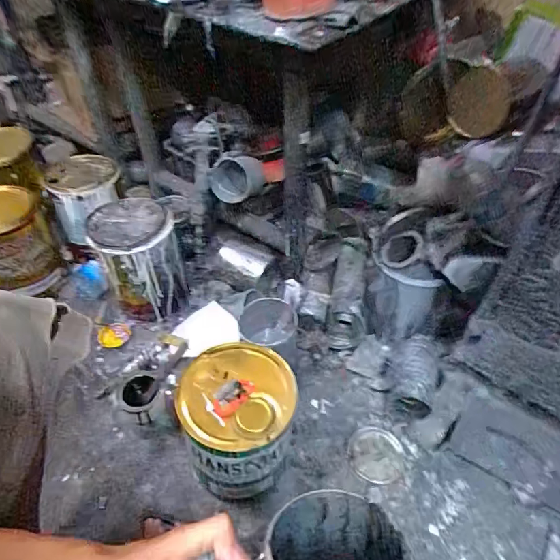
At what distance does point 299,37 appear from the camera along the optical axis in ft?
1.873

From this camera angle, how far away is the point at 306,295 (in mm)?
858

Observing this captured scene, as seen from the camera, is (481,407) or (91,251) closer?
(481,407)

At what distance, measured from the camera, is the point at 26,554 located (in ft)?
0.982

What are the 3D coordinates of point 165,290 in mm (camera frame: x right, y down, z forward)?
(-236, 22, 880)

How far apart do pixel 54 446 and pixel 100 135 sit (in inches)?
33.49

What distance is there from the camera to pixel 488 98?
0.703 m

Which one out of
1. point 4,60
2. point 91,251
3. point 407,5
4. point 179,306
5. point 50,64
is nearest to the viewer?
point 407,5

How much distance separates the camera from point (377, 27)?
0.645 meters

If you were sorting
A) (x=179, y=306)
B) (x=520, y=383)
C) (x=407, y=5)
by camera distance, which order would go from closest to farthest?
(x=407, y=5), (x=520, y=383), (x=179, y=306)

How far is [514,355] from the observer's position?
687mm

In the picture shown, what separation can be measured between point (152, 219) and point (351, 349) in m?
0.474

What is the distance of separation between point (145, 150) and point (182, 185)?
0.466 ft

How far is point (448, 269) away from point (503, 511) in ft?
1.251

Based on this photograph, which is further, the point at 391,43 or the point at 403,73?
the point at 403,73

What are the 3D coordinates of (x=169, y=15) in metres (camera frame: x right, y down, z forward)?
(-0.165, -0.398, 0.639)

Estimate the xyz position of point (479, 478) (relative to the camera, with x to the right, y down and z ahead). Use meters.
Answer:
(0.321, 0.318, 0.682)

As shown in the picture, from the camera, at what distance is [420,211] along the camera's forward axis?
28.31 inches

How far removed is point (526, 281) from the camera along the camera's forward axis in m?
0.608

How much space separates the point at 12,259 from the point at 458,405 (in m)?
0.897

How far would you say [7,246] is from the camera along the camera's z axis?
33.04 inches

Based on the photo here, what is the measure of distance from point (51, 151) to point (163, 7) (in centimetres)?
85.0

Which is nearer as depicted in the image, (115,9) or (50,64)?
(115,9)
